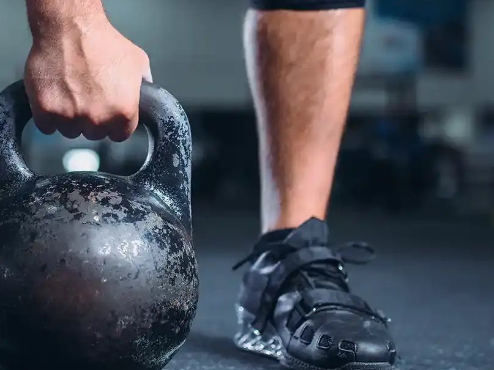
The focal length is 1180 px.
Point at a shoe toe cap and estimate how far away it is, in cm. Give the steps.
Pixel: (341, 339)
Edges: (290, 338), (395, 345)
Apparent size = sqrt((395 - 290)^2 + (345 - 338)^2) = 105 px
Physical size: about 9.5 cm
Distance from the camera = focal length * physical size / apparent size = 1180 * 9.5 / 105 = 106.8 cm
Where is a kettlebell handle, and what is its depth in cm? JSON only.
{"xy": [152, 174], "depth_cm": 102.9}
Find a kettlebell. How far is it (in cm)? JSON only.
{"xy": [84, 255], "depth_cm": 94.8}
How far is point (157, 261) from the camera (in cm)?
96.8
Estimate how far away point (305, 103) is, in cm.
124.3
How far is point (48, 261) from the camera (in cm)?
95.0
